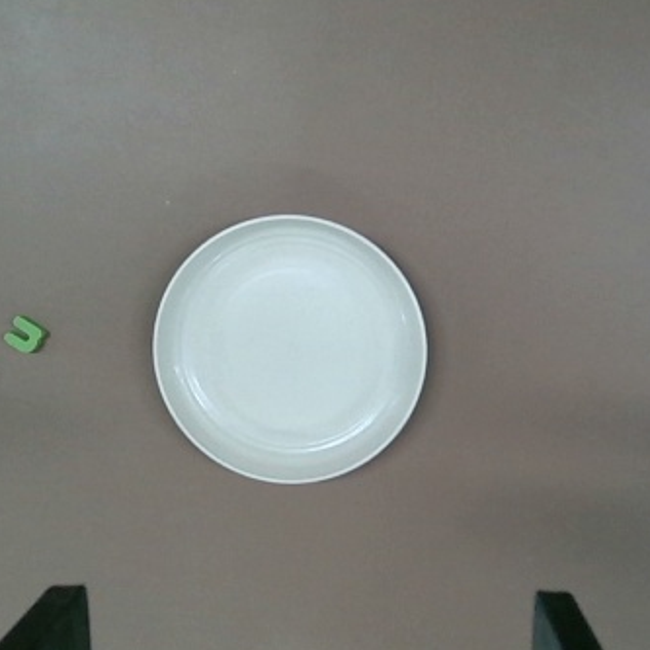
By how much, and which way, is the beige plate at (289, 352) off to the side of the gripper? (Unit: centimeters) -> That's 4.4 cm left.
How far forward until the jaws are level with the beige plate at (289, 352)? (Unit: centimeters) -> That'd be 40.8 cm.
